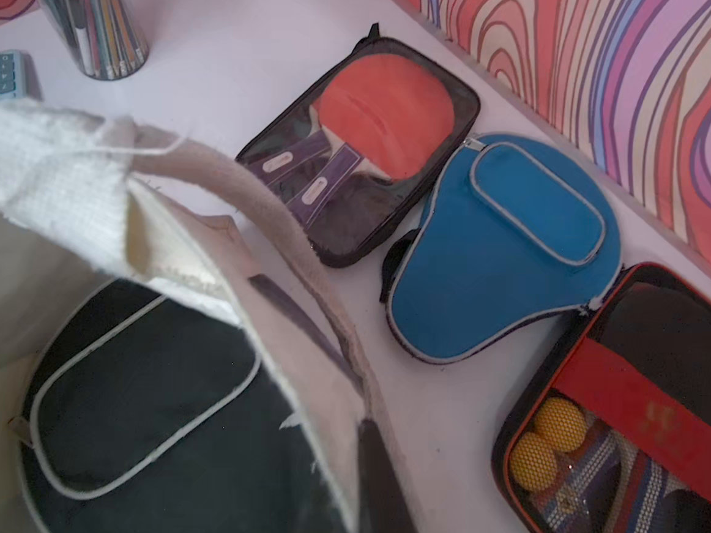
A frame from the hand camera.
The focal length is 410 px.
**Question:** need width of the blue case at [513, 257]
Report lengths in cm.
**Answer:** Just about 18.7 centimetres.

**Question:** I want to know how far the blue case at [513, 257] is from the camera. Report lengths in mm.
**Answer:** 418 millimetres or so.

